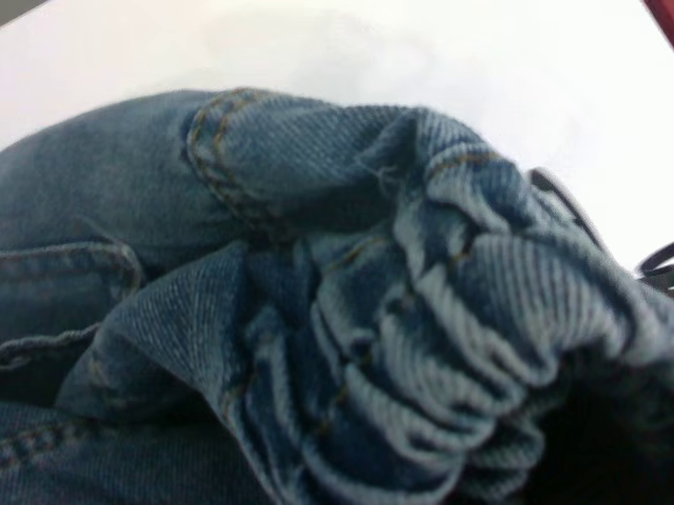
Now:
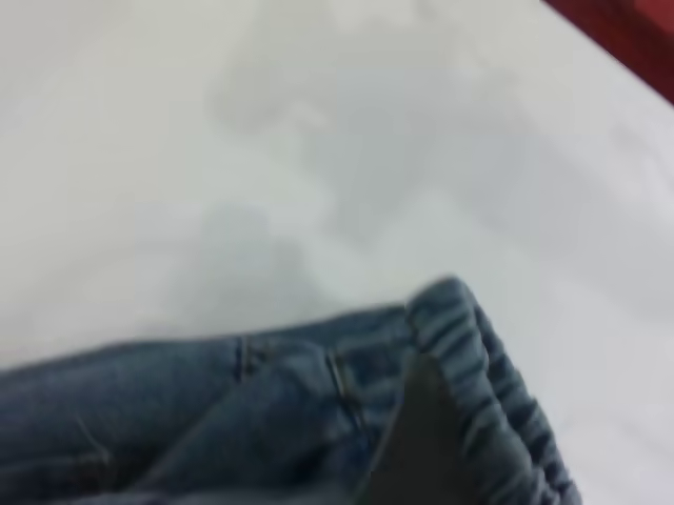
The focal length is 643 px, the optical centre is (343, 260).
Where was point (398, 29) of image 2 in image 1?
out of view
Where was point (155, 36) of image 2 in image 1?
out of view
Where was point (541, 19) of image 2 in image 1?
[636, 15]
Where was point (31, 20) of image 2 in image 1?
out of view
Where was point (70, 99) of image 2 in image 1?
out of view
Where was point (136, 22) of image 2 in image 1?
out of view
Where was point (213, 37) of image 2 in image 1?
out of view
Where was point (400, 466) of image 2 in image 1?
on the gripper
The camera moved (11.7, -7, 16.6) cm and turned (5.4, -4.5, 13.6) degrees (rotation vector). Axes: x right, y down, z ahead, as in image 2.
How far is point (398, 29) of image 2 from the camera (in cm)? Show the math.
In image 1: out of view, so can't triangulate
Estimated depth ~ 31.4 cm
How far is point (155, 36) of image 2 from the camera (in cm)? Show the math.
In image 1: out of view, so can't triangulate
Estimated depth ~ 28.4 cm
